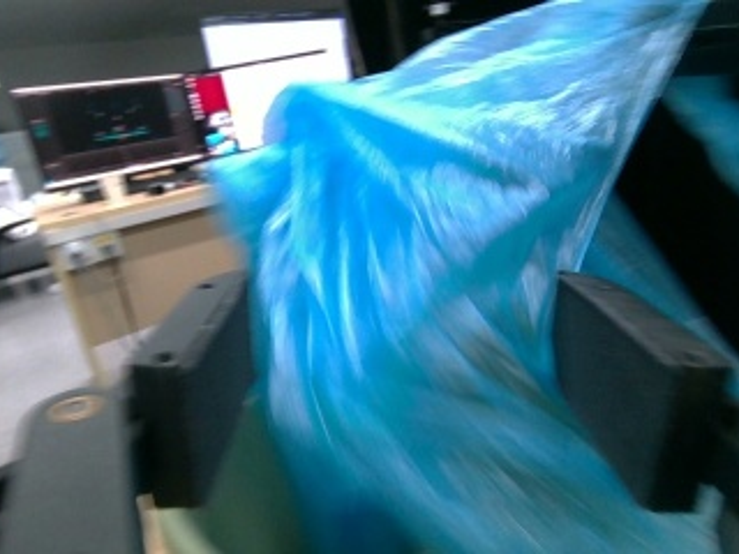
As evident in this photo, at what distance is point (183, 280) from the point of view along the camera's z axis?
5.524ft

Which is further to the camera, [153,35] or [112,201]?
[153,35]

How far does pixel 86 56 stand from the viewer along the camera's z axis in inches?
237.54

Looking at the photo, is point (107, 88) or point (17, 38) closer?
point (107, 88)

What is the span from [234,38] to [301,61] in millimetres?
3287

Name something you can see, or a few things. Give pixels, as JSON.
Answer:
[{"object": "blue bag", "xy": [412, 347]}]

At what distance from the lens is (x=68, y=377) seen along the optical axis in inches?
82.74

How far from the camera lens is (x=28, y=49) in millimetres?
5656

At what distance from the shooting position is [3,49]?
5.507 m

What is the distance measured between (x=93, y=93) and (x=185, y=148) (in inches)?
15.00

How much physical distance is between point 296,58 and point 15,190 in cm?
284.7

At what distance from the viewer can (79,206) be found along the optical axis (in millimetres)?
1649

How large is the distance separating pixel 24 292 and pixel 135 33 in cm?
431.5

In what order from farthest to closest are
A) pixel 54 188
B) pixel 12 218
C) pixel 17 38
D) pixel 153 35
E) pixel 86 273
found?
1. pixel 153 35
2. pixel 17 38
3. pixel 12 218
4. pixel 54 188
5. pixel 86 273

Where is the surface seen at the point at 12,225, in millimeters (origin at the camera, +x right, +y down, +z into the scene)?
(-2266, -329, 3106)

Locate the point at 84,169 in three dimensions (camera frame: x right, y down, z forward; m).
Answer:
(-1.028, -0.387, 1.773)

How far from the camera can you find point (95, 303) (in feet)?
5.021

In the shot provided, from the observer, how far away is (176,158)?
78.83 inches
